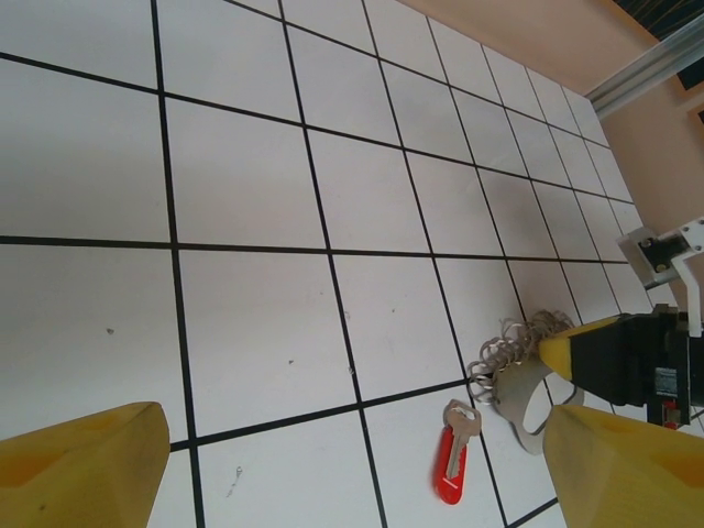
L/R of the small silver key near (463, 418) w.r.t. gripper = Right.
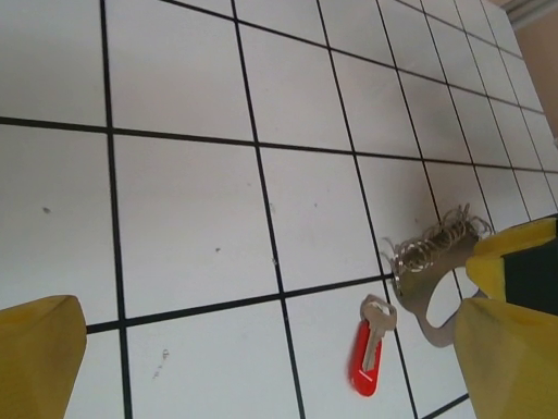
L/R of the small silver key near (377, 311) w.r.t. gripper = Right.
